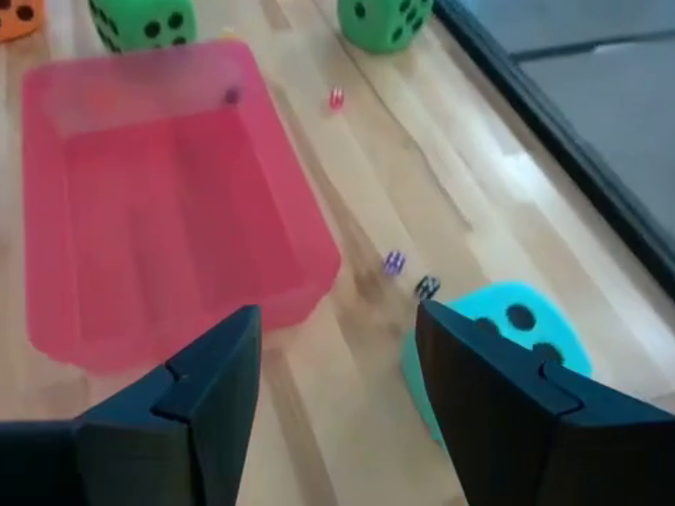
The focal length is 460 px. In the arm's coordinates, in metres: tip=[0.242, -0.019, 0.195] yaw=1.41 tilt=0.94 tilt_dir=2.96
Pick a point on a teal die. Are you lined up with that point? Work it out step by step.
Teal die: at (506, 307)
Spot straight below the gripper: (312, 465)
Error right in the image ≈ 0.111 m
Error up in the image ≈ 0.074 m
Image right, in the arm's axes = (cos(yaw), sin(yaw)) = (cos(1.41), sin(1.41)) = (0.160, 0.987)
Image up, in the arm's axes = (-sin(yaw), cos(yaw)) = (-0.987, 0.160)
Move = error right * image right + error up * image up = 0.111 * (0.160, 0.987) + 0.074 * (-0.987, 0.160) = (-0.055, 0.121) m
Target = tip + move = (0.242, -0.019) + (-0.055, 0.121) = (0.187, 0.102) m
Length of the move = sqrt((-0.055)^2 + 0.121^2) = 0.133 m
Lined up (within 0.02 m)? 0.133 >= 0.02, so no
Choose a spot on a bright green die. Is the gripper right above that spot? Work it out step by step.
Bright green die: at (135, 23)
Spot straight below the gripper: (312, 465)
Error right in the image ≈ -0.162 m
Error up in the image ≈ 0.358 m
Image right, in the arm's axes = (cos(yaw), sin(yaw)) = (cos(1.41), sin(1.41)) = (0.160, 0.987)
Image up, in the arm's axes = (-sin(yaw), cos(yaw)) = (-0.987, 0.160)
Move = error right * image right + error up * image up = -0.162 * (0.160, 0.987) + 0.358 * (-0.987, 0.160) = (-0.379, -0.103) m
Target = tip + move = (0.242, -0.019) + (-0.379, -0.103) = (-0.137, -0.122) m
Length of the move = sqrt((-0.379)^2 + (-0.103)^2) = 0.393 m
Lined up (within 0.02 m)? 0.393 >= 0.02, so no
